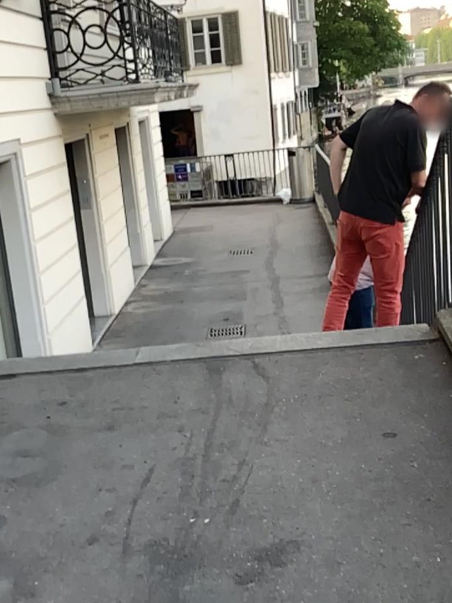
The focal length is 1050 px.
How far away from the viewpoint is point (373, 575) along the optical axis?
3023mm

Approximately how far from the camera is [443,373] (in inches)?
183

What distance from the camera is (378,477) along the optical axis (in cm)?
365

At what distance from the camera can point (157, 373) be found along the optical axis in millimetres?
4924

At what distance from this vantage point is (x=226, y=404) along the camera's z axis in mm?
4445

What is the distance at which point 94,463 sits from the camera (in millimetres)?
3961

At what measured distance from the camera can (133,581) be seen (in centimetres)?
309

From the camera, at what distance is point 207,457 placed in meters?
3.92
